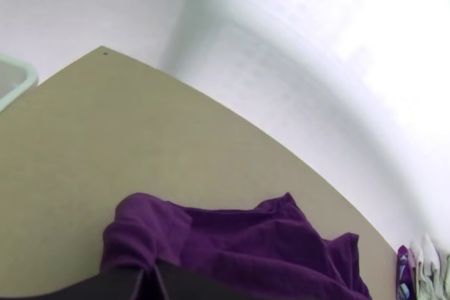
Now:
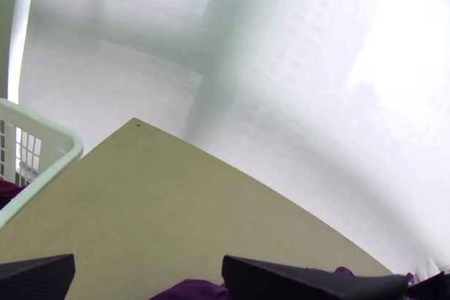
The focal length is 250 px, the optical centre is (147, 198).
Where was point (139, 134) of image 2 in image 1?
[106, 62]
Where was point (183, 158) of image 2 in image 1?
[156, 89]
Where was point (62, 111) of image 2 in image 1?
[28, 46]
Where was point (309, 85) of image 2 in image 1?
[312, 21]
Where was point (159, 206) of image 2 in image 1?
[120, 143]
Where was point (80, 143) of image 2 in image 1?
[34, 74]
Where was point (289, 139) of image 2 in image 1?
[285, 78]
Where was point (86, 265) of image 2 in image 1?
[21, 221]
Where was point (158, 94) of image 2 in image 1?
[133, 20]
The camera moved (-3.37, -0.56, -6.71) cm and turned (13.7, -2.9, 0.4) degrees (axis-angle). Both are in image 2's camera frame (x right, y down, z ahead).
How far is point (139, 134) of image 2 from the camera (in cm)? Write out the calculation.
In image 1: (106, 62)
Lens distortion: too large to triangulate
Depth ≈ 48.0 cm
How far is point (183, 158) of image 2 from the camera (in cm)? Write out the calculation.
In image 1: (156, 89)
Lens distortion: too large to triangulate
Depth ≈ 46.1 cm
